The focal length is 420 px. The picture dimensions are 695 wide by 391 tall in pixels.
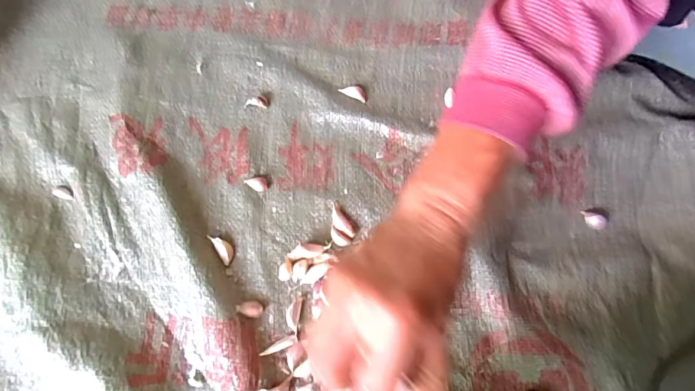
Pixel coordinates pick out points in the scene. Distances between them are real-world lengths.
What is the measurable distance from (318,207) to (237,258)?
0.281 ft

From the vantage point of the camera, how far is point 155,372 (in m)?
0.337

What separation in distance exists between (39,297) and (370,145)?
12.31 inches

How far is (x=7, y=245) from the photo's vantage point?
35.1cm

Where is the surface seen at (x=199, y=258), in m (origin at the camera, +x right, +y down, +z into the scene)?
(-0.126, 0.054, 0.353)

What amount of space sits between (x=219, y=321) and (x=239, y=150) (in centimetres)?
15.7

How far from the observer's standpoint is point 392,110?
1.353ft

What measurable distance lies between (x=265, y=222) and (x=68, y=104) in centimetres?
22.9

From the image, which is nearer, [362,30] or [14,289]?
[14,289]

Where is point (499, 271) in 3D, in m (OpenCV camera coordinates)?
(0.132, 0.066, 0.361)

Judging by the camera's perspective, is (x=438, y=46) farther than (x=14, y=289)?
Yes

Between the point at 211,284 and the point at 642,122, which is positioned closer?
the point at 211,284

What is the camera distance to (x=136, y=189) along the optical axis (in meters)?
0.374

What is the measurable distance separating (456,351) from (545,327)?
80 mm

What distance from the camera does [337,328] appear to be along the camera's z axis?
0.233m

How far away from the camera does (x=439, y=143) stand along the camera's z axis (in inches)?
10.79

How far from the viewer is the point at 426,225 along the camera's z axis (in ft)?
0.848

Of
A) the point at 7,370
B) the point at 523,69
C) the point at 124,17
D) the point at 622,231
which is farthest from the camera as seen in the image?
the point at 124,17

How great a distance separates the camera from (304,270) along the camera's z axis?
36.1 centimetres

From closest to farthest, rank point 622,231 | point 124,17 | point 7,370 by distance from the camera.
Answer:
1. point 7,370
2. point 622,231
3. point 124,17

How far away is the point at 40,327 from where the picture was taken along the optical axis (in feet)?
1.098

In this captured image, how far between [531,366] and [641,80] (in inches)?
11.92

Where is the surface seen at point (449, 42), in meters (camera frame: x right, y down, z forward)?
(0.105, -0.157, 0.427)
